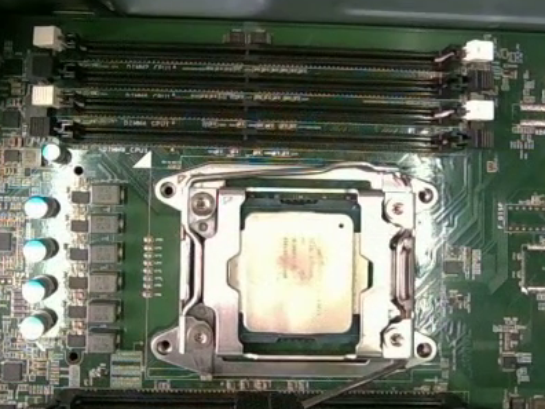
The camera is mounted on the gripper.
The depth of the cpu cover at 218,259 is 0.189m.
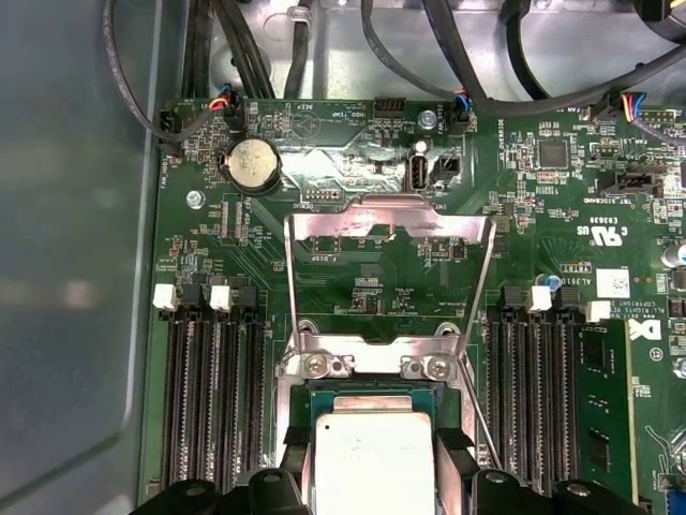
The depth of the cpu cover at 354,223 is 0.124m.
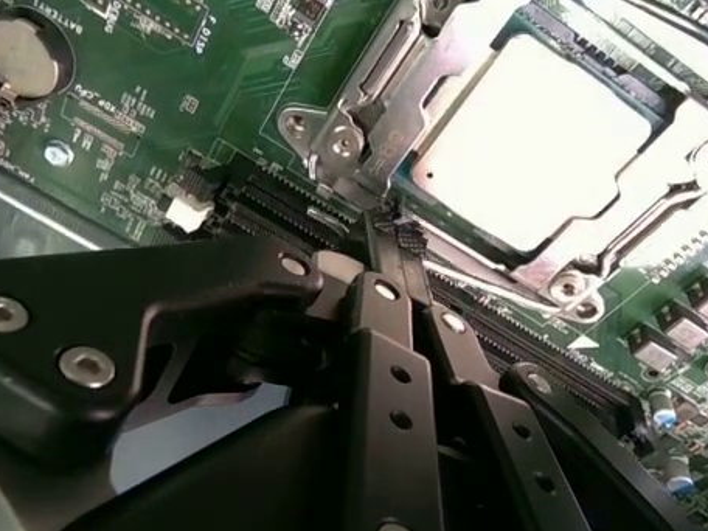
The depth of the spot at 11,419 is 0.065m.
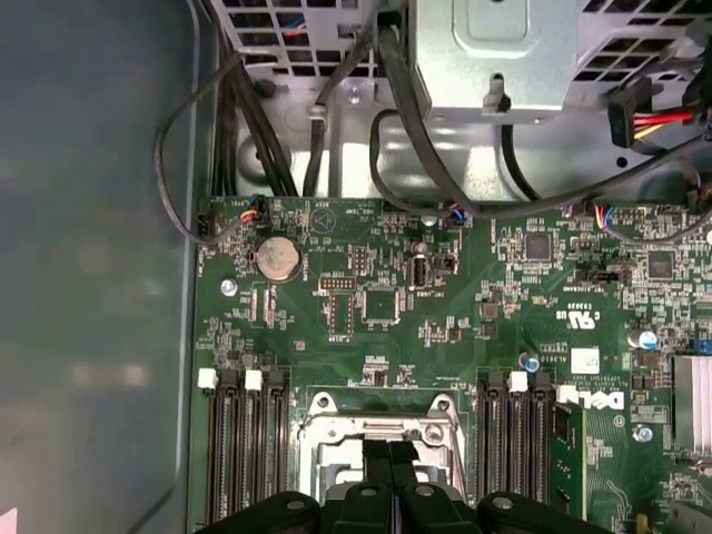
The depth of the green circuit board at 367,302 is 0.208m.
